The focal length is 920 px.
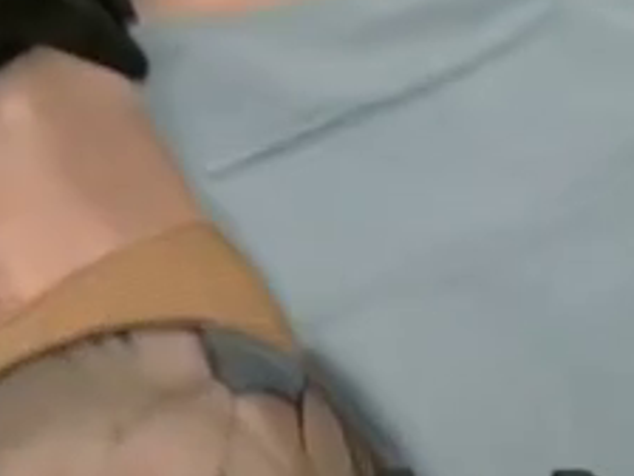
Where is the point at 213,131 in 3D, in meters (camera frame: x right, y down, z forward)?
(-0.050, -0.051, 0.469)

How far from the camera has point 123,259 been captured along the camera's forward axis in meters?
0.421

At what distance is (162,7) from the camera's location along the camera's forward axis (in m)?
0.624

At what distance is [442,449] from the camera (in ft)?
0.888

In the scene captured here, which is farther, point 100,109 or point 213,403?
point 100,109

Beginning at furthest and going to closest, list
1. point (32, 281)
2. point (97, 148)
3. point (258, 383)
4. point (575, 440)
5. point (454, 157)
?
point (97, 148) → point (32, 281) → point (454, 157) → point (258, 383) → point (575, 440)

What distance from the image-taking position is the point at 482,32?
0.444 metres

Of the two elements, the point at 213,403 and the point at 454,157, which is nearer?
the point at 213,403

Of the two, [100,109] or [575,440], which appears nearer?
[575,440]

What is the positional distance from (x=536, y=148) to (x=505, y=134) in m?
0.019

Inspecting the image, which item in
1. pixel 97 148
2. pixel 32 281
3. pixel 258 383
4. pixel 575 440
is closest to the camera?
pixel 575 440

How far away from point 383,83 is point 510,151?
0.097 m

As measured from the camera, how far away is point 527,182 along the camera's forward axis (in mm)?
350

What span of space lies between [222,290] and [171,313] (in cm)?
2.2

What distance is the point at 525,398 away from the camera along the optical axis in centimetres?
27.3

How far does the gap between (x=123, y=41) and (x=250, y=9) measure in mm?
127

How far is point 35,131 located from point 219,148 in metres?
0.155

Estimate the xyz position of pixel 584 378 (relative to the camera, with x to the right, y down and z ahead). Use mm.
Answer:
(81, 42, 270)

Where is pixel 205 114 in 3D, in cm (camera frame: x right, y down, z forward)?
(-5.5, -6.1, 48.0)

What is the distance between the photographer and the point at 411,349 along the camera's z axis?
1.007 feet

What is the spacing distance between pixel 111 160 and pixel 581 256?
27.4cm

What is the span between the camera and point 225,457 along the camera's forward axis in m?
0.287

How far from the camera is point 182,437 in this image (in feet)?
0.988
